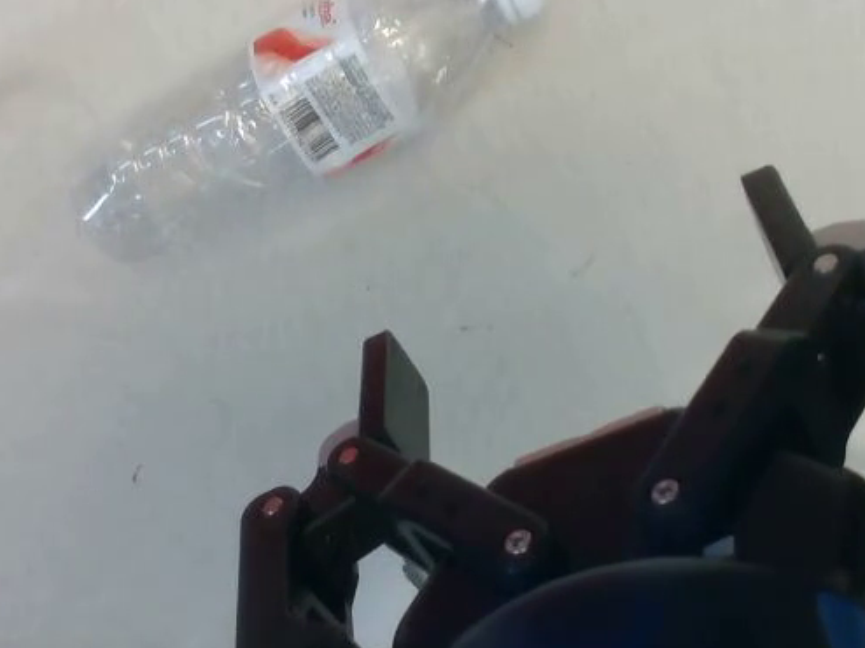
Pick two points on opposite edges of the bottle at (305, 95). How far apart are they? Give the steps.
True size ≈ 6.4 cm
Edge pixels: (262, 36), (354, 163)
Apparent size = √((354 - 262)² + (163 - 36)²) = 157 px
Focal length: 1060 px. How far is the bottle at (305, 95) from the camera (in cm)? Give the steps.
Depth = focal length · true size / apparent size = 1060 · 6.4 / 157 = 43.2 cm
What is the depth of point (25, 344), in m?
0.593
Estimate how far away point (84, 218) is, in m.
0.488
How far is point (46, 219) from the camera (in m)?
0.546
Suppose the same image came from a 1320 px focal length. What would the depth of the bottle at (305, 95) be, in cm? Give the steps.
Depth = focal length · true size / apparent size = 1320 · 6.4 / 157 = 53.8 cm
